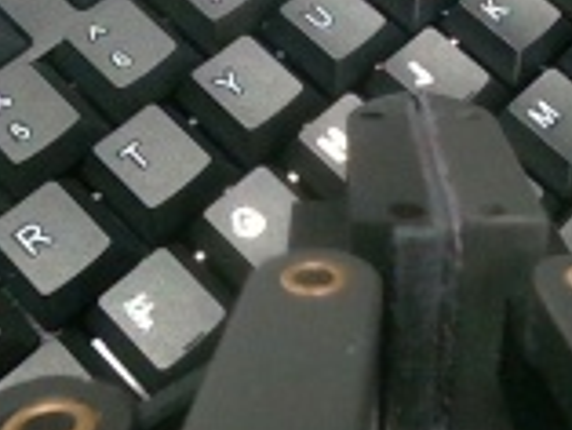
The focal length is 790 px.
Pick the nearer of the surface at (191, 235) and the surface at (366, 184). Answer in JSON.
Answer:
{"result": "surface at (366, 184)"}
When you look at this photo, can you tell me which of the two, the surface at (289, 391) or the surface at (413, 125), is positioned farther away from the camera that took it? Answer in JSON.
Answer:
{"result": "surface at (413, 125)"}
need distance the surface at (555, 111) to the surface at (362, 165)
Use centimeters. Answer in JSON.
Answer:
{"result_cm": 5.0}
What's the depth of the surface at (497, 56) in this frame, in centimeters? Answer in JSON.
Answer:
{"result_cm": 13.0}
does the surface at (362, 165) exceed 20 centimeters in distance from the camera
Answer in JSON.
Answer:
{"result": false}
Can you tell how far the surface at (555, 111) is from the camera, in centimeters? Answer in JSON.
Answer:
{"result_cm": 12.4}
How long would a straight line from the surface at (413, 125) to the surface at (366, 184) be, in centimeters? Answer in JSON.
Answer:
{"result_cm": 1.5}
